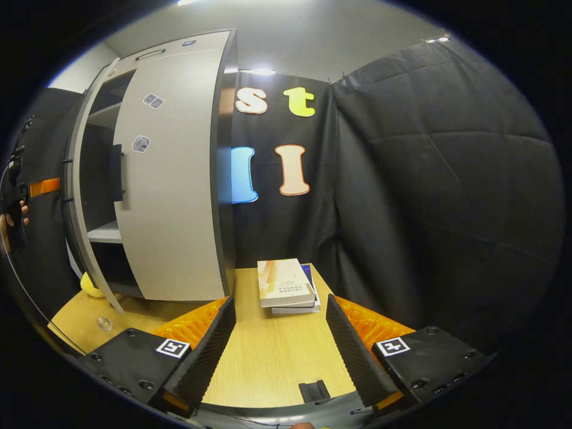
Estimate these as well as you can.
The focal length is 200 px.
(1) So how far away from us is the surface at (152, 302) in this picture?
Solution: 0.544m
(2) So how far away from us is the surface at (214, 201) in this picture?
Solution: 0.401m
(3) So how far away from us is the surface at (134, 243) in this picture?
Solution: 0.356m
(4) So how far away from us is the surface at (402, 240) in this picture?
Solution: 0.716m
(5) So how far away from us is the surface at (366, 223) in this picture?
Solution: 0.900m
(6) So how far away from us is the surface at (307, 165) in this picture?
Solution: 1.036m
